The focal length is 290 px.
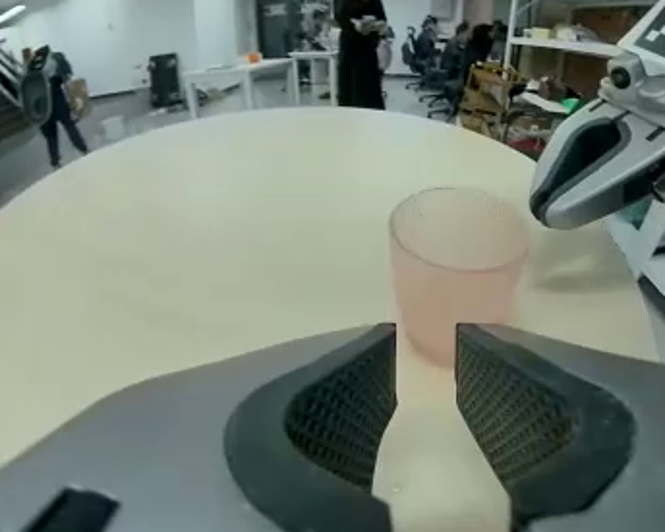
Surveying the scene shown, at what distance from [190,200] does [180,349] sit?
0.249 metres

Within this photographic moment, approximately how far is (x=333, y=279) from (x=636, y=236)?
143.0 cm

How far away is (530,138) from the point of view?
1292 millimetres

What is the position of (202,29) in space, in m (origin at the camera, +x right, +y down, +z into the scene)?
(-2.599, -3.788, 4.120)

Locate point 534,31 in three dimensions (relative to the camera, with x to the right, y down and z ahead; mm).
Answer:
(1398, -1684, 1314)

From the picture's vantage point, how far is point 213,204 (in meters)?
0.403

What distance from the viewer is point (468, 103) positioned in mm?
2264

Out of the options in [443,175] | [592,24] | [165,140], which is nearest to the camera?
[443,175]

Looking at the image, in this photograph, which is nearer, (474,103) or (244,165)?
(244,165)

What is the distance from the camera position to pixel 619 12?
0.871m

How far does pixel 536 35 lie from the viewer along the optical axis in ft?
4.297

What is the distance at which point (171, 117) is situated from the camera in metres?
4.202

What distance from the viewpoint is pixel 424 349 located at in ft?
0.612

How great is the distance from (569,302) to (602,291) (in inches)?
1.62

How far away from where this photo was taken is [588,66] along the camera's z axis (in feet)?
4.499

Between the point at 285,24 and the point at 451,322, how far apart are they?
7.112 metres

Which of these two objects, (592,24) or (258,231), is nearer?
(258,231)
